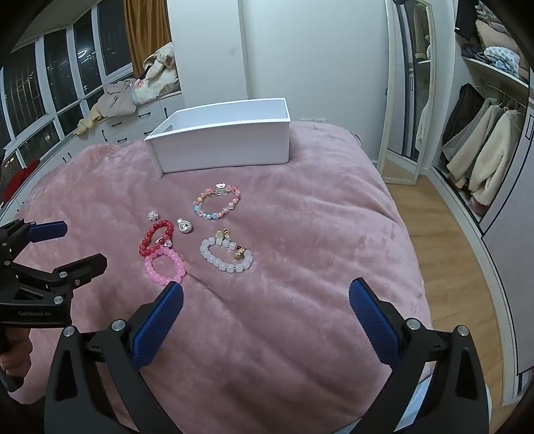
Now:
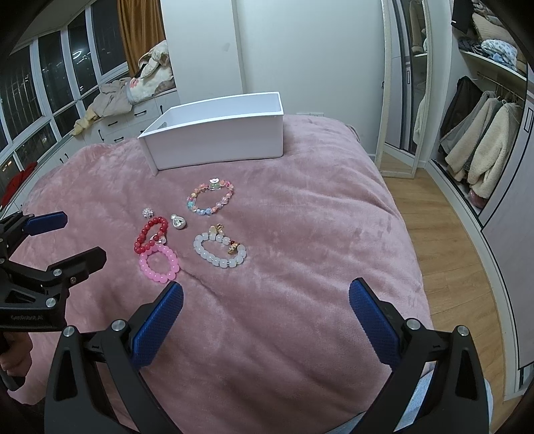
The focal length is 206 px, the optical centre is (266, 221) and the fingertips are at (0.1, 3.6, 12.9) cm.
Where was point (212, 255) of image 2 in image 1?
[219, 260]
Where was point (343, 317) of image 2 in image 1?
[348, 322]
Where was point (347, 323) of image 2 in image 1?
[352, 328]
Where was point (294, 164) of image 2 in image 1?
[300, 170]
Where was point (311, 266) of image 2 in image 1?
[317, 272]
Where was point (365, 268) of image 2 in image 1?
[369, 275]
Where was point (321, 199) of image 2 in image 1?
[327, 206]
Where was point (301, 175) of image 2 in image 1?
[307, 182]
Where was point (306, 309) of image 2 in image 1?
[313, 314]
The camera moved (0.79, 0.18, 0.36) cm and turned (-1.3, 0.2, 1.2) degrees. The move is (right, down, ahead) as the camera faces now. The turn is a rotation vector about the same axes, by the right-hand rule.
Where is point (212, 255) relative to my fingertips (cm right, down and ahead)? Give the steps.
Same point in image 1: (219, 260)
Lens distortion: small
Corrected for the turn = (219, 260) rotated by (1.3, -0.2, -1.2) degrees = (219, 256)
Disparity in x = 219 - 212 = 7 px, too small to triangulate
Depth by eye ~ 25.0 cm
Right of the camera ~ -6.9 cm
Down from the camera ~ 4.3 cm
Offset = (right, down, depth) - fingertips = (-6.9, 4.3, 25.0) - (0.1, 3.6, 12.9) = (-7.0, 0.7, 12.1) cm
Would the fingertips close on that exact spot? no
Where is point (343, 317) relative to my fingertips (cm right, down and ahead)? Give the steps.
Same point in image 1: (348, 322)
Lens distortion: too large to triangulate
Depth by eye ~ 17.0 cm
Right of the camera ~ 7.3 cm
Down from the camera ~ 9.1 cm
Offset = (right, down, depth) - fingertips = (7.3, 9.1, 17.0) - (0.1, 3.6, 12.9) = (7.2, 5.5, 4.1) cm
Would the fingertips close on that exact spot? no
